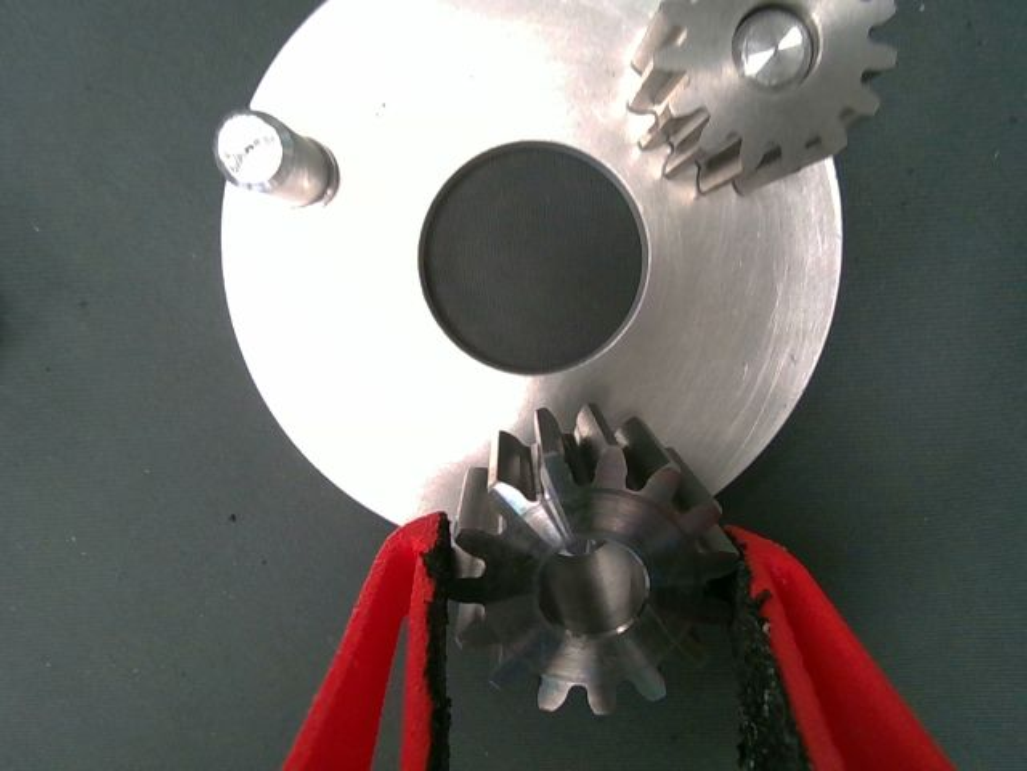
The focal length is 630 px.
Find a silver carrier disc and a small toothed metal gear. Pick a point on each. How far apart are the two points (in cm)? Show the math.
Silver carrier disc: at (411, 87), depth ≈ 12.5 cm
Small toothed metal gear: at (600, 545), depth ≈ 8.7 cm
Offset in the image plane ≈ 8.9 cm
Depth offset = 12.5 - 8.7 = 3.8 cm
Total distance = √(offset in the image plane² + depth offset²) = √(8.9² + 3.8²) = 9.7 cm
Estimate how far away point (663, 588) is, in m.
0.09
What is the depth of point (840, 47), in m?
0.10
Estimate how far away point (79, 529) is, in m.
0.15
